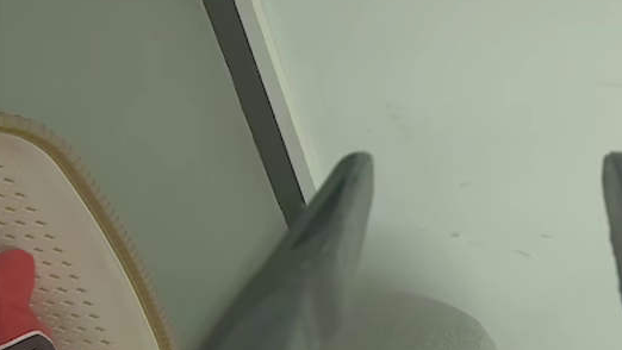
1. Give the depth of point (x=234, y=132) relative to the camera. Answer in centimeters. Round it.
roughly 83 cm
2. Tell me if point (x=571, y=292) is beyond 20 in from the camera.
yes
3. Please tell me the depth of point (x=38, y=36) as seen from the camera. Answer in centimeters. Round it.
roughly 59 cm
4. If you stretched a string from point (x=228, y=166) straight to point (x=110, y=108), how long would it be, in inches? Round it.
roughly 8 in
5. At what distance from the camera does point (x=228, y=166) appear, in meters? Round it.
roughly 0.82 m
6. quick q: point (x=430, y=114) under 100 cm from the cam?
yes
